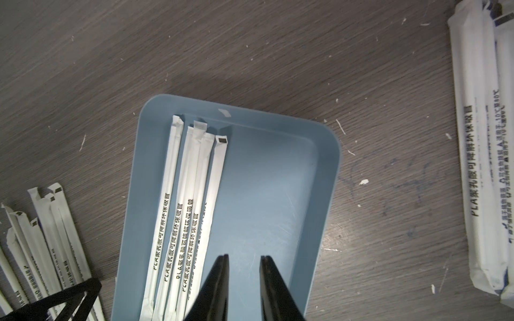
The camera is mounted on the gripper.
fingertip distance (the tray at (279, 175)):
10.4 centimeters
